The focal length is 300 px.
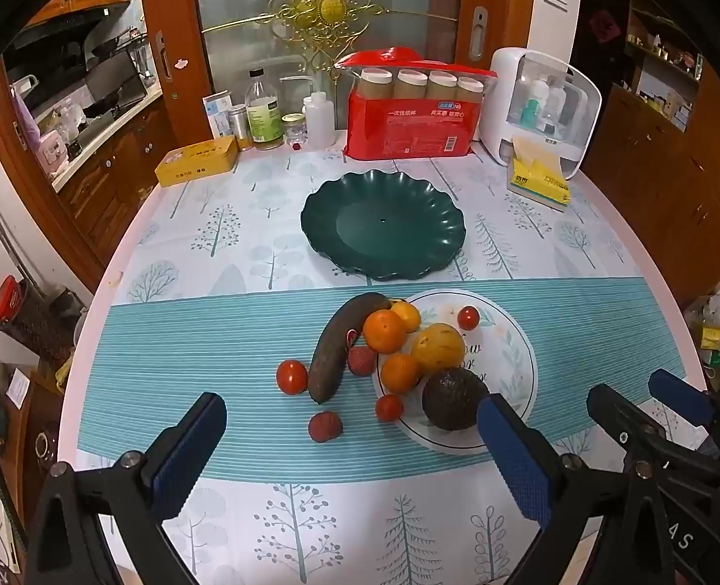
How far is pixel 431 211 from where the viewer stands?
18.23 inches

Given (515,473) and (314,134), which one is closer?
(515,473)

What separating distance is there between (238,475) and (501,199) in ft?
1.974

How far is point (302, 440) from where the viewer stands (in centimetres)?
26.7

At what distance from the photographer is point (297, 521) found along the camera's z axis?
217 millimetres

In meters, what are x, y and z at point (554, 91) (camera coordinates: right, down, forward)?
(0.470, -0.492, 0.489)

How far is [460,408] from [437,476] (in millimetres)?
77

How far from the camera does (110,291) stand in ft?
1.226

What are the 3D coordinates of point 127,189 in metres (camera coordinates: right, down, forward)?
(-1.277, -0.600, 1.228)

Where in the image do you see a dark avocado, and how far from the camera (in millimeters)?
(452,399), 245 millimeters

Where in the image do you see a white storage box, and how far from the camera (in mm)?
[545, 106], 508 mm

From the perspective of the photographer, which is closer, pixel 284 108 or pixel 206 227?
pixel 206 227

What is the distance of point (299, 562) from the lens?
190mm

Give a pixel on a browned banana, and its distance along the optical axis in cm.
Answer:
[337,344], 29.9 cm

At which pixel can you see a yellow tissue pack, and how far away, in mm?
(539, 177), 491 mm

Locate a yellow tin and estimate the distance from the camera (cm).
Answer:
(197, 161), 53.1 cm

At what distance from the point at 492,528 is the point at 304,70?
90.7 centimetres

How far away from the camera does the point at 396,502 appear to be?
0.232 m

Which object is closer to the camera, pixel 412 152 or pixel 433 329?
pixel 433 329

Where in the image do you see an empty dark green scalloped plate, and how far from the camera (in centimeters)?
(383, 224), 44.6 centimeters

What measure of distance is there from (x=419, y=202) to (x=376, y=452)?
1.247ft

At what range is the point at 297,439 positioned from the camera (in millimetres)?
267

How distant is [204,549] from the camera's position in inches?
7.27
